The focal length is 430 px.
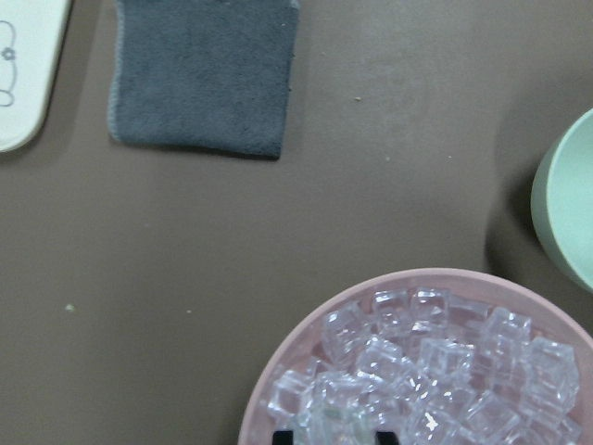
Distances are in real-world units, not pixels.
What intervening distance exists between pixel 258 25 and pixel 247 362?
243 mm

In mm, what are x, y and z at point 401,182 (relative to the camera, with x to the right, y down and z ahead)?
(77, -29, 316)

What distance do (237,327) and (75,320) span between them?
0.114 m

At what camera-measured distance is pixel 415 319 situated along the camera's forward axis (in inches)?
9.66

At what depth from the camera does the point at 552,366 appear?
0.232 meters

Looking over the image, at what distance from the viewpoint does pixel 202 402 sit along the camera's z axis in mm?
299

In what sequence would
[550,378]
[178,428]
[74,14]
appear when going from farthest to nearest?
[74,14]
[178,428]
[550,378]

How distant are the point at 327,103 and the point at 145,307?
19.9cm

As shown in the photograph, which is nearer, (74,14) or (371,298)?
(371,298)

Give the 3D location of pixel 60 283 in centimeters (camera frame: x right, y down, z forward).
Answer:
(-16.8, 4.4, 30.4)

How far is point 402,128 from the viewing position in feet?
1.047

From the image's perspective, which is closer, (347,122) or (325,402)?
(325,402)

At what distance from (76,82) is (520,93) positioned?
33.2 centimetres

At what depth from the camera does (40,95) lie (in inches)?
12.25

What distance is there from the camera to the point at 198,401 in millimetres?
299

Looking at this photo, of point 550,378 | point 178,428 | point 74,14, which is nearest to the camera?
point 550,378

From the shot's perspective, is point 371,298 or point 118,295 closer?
point 371,298

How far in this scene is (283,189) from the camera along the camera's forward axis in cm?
31.3

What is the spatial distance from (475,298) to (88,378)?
0.262 m

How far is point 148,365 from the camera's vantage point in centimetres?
30.1

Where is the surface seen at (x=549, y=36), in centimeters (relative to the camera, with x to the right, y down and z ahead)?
(19.3, -14.1, 32.7)

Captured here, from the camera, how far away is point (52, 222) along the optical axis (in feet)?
1.009

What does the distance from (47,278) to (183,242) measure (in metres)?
0.099
